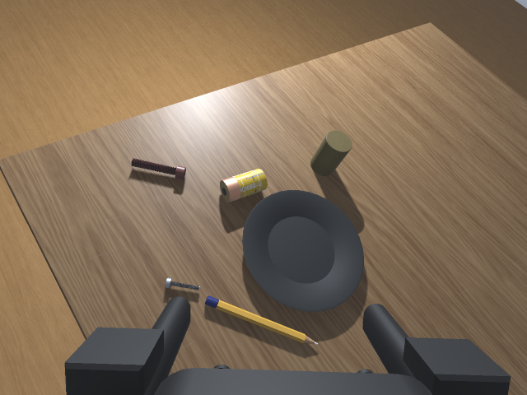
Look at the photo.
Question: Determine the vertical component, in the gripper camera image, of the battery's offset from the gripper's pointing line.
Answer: up by 2.5 centimeters

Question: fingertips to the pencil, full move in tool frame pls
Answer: left by 1.0 centimeters, down by 12.7 centimeters, forward by 22.0 centimeters

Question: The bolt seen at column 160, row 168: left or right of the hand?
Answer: left

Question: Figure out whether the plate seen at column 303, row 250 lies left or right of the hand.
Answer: right

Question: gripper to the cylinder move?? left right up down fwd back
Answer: right by 10.1 centimeters, up by 6.9 centimeters, forward by 35.0 centimeters

